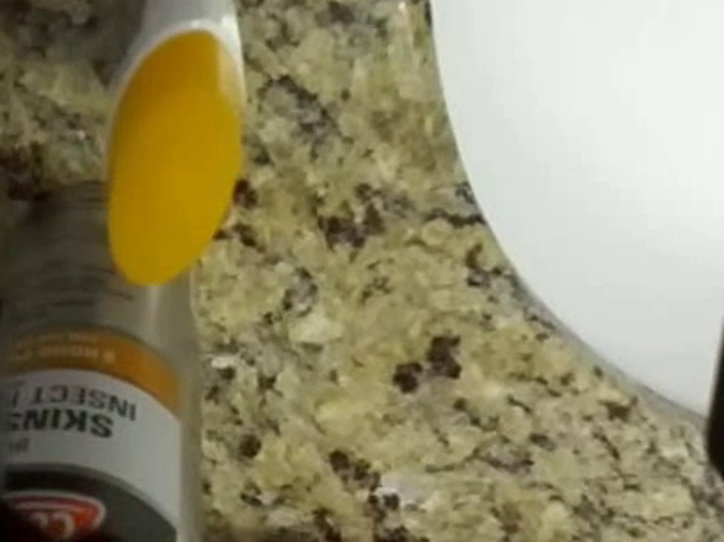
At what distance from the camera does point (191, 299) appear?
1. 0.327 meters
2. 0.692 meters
1
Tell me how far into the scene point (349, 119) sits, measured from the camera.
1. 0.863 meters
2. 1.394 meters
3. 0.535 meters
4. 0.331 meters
4
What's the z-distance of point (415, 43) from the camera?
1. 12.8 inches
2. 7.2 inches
1
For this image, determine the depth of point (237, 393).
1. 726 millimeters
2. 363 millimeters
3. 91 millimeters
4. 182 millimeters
2
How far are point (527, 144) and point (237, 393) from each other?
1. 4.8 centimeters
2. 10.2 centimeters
2
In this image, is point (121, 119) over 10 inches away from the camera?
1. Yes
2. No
2
